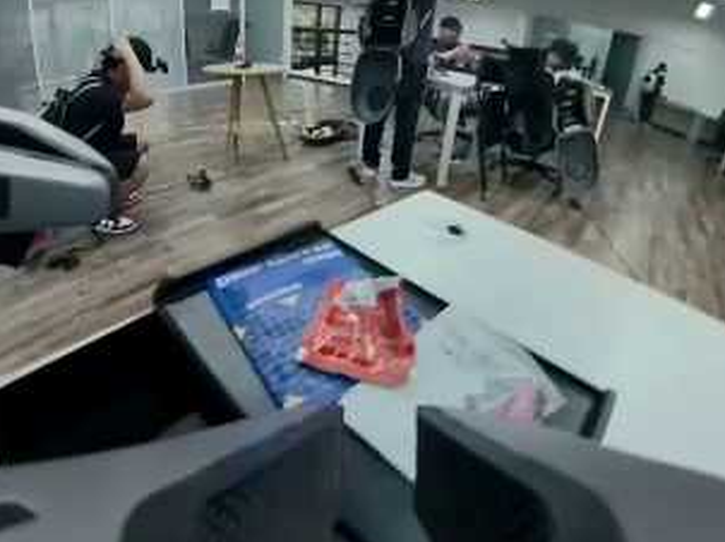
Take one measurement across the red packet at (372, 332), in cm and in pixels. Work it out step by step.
True size ~ 5.7 cm
Opposite edges: (306, 332), (414, 332)
Apparent size = 414 - 306 = 108 px
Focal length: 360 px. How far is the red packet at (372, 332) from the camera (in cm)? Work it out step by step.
Distance from the camera = focal length * true size / apparent size = 360 * 5.7 / 108 = 19.0 cm
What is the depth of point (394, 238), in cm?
44.2
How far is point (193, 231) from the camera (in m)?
1.756
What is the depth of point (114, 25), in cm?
379.0
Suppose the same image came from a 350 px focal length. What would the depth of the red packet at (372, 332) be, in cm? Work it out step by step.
Distance from the camera = focal length * true size / apparent size = 350 * 5.7 / 108 = 18.5 cm
